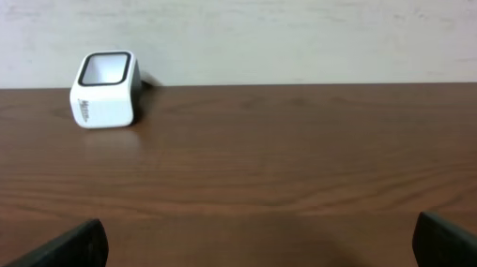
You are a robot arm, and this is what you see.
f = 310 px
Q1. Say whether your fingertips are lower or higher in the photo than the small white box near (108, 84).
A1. lower

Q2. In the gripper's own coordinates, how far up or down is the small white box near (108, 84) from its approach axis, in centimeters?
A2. 5.0 cm down

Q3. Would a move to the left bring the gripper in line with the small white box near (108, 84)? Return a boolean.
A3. true

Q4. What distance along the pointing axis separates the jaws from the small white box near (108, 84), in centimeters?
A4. ~37.0 cm

